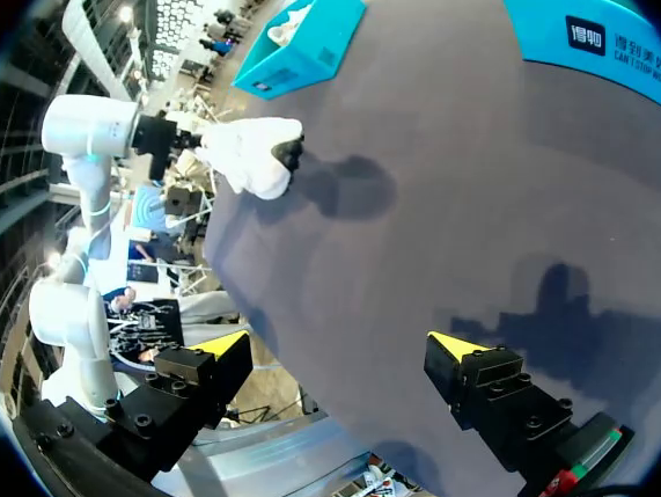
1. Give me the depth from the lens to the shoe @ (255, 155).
The depth is 9.5 in.
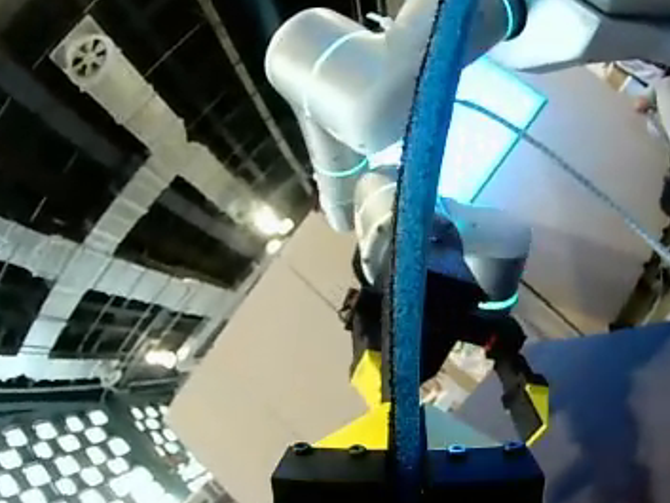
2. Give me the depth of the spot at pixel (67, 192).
The depth is 165.2 in.
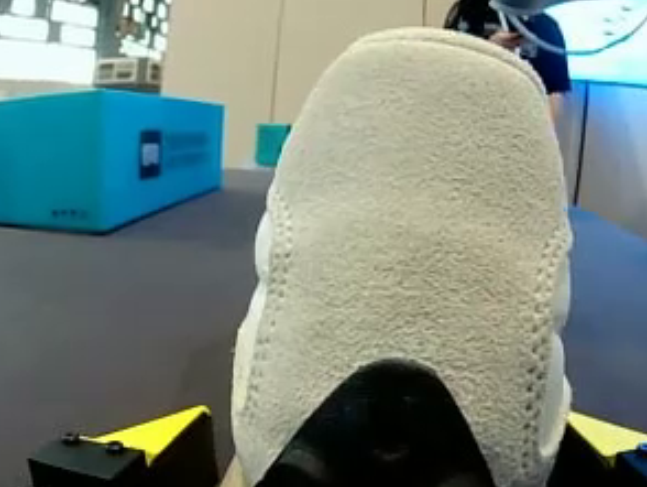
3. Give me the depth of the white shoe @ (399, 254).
The depth is 2.3 in.
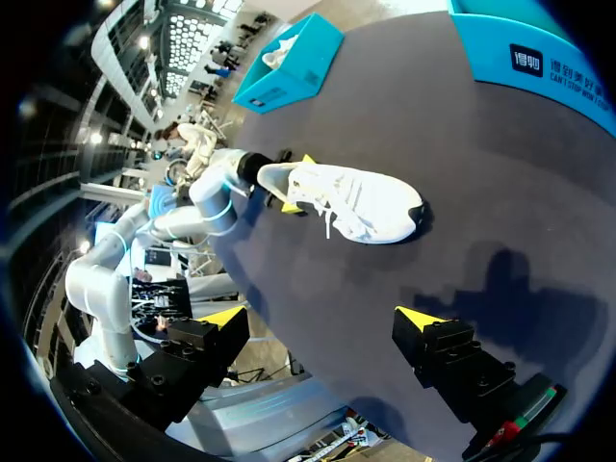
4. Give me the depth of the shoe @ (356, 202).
The depth is 10.4 in.
